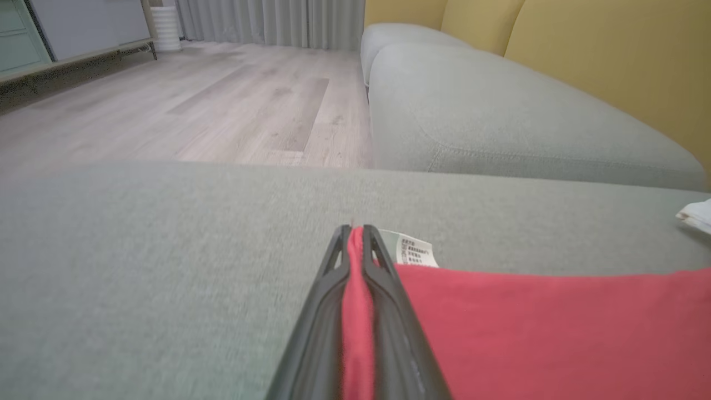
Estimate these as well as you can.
the surface at <481, 128> observed depth (inches) = 17.4
the surface at <106, 302> depth value (inches) = 5.2
camera range to the surface at <532, 50> (inches) = 41.3
3D distance between the surface at <330, 66> and the surface at <208, 74> (inches) = 38.8
distance from camera to the surface at <561, 35> (inches) = 35.3
the surface at <502, 38>-to-surface at <330, 66> depth gap (inches) = 42.0
d(the surface at <106, 302>, the surface at <481, 128>) (inches) = 19.2
the surface at <502, 38> / the surface at <532, 50> distance (inches) = 12.0
